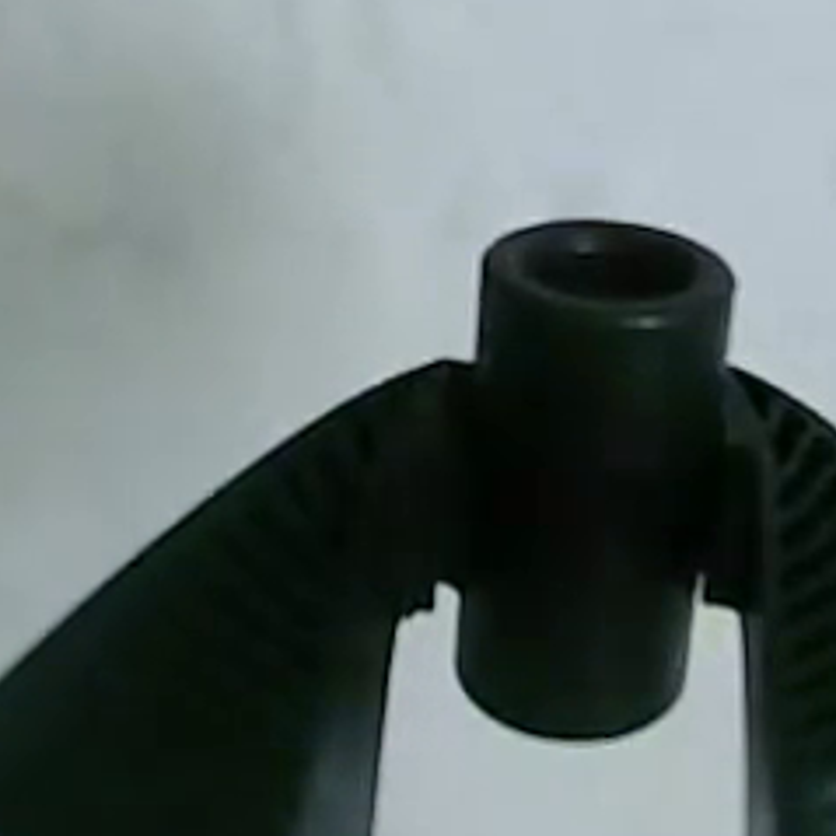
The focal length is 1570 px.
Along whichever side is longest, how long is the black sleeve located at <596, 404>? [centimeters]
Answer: 4.3 centimetres
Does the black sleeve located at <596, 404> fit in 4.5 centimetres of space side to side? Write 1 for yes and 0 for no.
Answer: 1
